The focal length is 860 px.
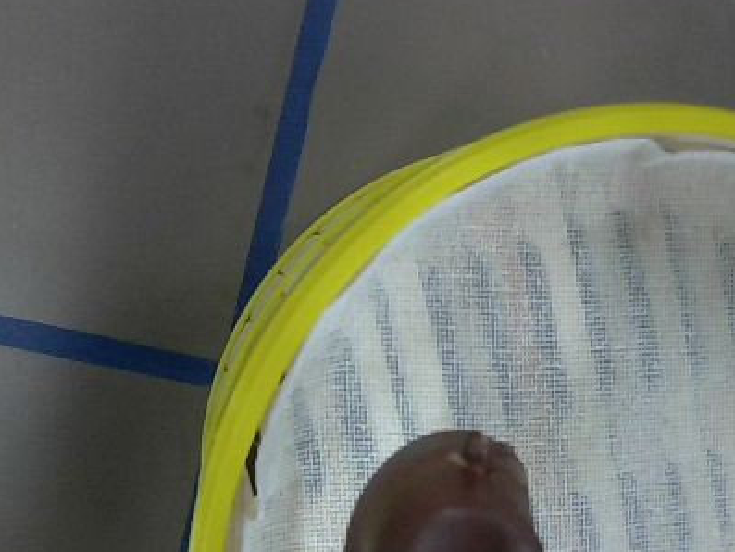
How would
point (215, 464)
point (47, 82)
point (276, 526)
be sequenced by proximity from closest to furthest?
point (215, 464) → point (276, 526) → point (47, 82)

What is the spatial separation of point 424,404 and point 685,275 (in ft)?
0.268

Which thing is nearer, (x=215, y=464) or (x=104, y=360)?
(x=215, y=464)

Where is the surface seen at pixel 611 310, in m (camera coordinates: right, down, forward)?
(0.068, 0.009, 0.234)

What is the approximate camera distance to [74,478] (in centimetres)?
30.1

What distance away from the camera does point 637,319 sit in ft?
0.772

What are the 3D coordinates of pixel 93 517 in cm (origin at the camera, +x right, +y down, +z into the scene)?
(-9.6, 8.5, 30.3)

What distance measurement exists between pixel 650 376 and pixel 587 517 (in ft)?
0.144

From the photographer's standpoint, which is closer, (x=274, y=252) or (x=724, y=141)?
(x=724, y=141)

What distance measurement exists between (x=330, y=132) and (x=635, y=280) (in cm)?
12.5

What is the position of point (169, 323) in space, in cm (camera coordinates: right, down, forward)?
(-6.9, 1.7, 30.3)

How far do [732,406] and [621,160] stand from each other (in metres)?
0.083

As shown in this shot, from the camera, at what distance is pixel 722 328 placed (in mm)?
239

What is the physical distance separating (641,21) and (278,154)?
143mm

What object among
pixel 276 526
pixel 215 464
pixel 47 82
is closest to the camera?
pixel 215 464

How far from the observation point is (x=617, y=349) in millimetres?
235

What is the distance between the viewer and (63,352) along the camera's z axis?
29.9 cm

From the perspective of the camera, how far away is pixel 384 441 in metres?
0.226

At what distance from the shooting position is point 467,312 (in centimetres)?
22.7

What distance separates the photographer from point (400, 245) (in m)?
0.216

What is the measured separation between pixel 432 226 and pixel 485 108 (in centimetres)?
11.1

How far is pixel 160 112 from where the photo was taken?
0.299 meters

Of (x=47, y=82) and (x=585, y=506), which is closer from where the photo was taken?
(x=585, y=506)
